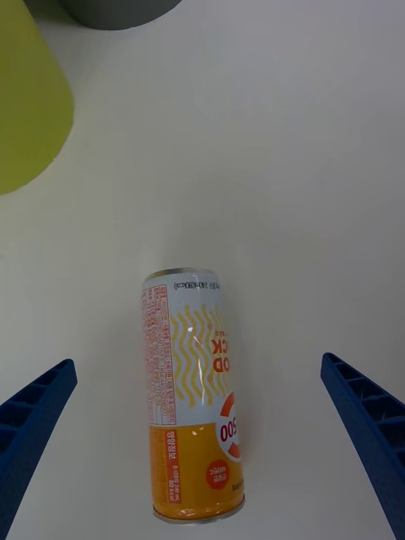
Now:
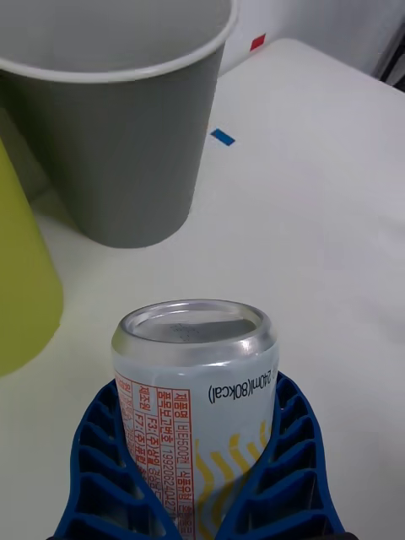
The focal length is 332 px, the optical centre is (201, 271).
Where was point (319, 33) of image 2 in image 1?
out of view
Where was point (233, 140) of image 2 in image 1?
out of view
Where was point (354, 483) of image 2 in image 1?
out of view
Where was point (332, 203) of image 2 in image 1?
out of view
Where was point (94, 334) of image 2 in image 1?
[114, 123]
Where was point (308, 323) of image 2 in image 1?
[387, 47]
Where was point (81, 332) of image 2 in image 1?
[98, 124]
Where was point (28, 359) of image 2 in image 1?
[47, 160]
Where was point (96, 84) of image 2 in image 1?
out of view
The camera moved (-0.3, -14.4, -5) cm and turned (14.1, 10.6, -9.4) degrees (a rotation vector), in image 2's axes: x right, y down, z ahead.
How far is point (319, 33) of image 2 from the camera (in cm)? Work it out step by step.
Same point in image 1: out of view, so can't triangulate
Depth ≈ 73.1 cm
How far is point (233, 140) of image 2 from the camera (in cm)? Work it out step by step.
Same point in image 1: out of view, so can't triangulate
Depth ≈ 52.9 cm
